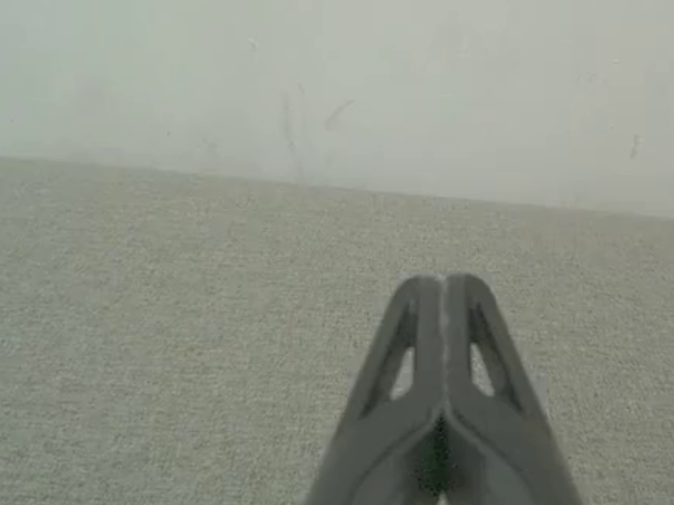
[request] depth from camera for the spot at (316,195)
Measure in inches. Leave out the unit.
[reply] 16.6
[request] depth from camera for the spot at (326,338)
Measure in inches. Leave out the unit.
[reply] 12.2
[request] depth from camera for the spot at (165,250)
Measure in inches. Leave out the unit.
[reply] 14.7
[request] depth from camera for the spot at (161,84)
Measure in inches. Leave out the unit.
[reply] 22.7
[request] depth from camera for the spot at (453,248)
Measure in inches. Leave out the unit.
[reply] 14.6
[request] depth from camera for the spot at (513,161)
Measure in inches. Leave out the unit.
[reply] 22.5
